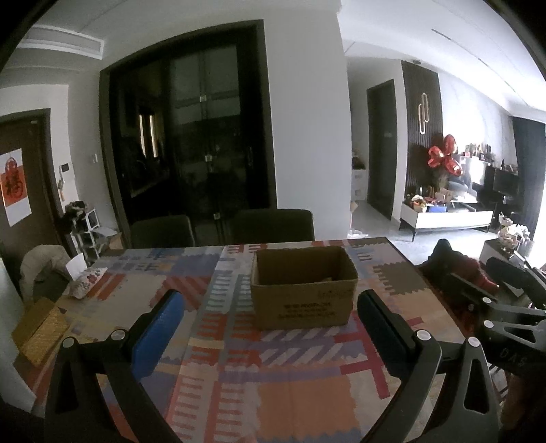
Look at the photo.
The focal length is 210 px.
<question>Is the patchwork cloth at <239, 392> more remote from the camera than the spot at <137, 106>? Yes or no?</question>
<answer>No</answer>
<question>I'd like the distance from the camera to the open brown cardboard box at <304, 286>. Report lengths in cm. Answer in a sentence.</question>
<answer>Seen from the camera, the open brown cardboard box at <304, 286> lies at a depth of 41.2 centimetres.</answer>
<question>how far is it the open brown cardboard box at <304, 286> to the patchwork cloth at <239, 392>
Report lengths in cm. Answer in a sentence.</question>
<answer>In the real scene, the open brown cardboard box at <304, 286> and the patchwork cloth at <239, 392> are separated by 26.2 centimetres, point to point.</answer>
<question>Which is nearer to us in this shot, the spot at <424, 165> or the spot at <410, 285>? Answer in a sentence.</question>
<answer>For the spot at <424, 165> versus the spot at <410, 285>, closer to the camera is the spot at <410, 285>.</answer>
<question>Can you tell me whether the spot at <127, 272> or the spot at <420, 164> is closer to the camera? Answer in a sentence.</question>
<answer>Out of the spot at <127, 272> and the spot at <420, 164>, closest to the camera is the spot at <127, 272>.</answer>
